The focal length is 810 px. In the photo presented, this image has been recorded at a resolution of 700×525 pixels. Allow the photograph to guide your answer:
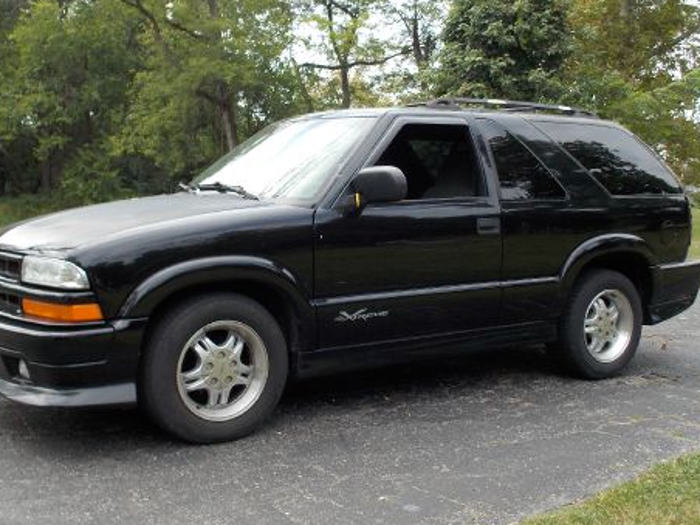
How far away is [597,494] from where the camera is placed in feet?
12.6

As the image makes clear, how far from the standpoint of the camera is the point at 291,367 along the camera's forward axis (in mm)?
4774

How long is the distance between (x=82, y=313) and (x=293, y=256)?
119 cm

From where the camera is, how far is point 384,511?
12.0 ft

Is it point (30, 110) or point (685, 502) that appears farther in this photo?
point (30, 110)

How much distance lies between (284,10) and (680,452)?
1601 inches

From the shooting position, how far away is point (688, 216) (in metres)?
6.68

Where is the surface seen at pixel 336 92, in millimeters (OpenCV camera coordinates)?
(-720, -9298, 43986)

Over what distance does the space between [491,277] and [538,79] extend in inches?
432

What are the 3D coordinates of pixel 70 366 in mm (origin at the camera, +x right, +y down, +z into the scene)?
(-1388, 515, 4015)

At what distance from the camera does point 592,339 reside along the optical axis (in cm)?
619

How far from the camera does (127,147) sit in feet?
145

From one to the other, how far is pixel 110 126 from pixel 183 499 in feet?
162

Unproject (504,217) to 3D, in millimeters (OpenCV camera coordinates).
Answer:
(1036, -303, 5466)

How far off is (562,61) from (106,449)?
45.7 ft

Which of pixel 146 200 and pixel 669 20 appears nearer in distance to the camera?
pixel 146 200

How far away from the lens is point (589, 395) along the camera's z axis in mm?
5704

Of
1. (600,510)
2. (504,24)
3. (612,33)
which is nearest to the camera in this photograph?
(600,510)

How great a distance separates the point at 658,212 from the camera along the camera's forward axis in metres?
6.41

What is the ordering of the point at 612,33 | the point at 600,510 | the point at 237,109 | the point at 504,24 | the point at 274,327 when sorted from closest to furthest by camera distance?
the point at 600,510
the point at 274,327
the point at 504,24
the point at 612,33
the point at 237,109

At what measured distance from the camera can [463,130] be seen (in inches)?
218

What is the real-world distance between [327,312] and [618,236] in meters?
2.58

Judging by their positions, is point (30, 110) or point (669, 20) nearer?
point (669, 20)
